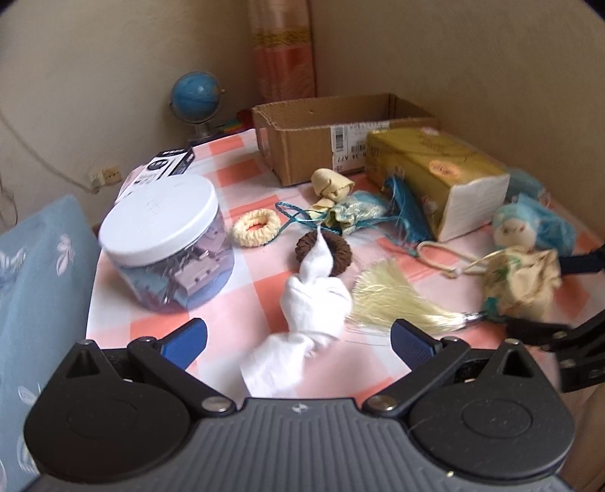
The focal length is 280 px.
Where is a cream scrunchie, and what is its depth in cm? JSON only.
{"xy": [265, 217], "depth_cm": 27.0}
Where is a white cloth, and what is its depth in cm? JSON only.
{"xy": [316, 303], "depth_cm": 16.2}
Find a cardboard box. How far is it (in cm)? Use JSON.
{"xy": [303, 135], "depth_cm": 27.6}
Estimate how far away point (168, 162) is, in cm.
37.9
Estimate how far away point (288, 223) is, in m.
0.254
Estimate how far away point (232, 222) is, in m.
0.285
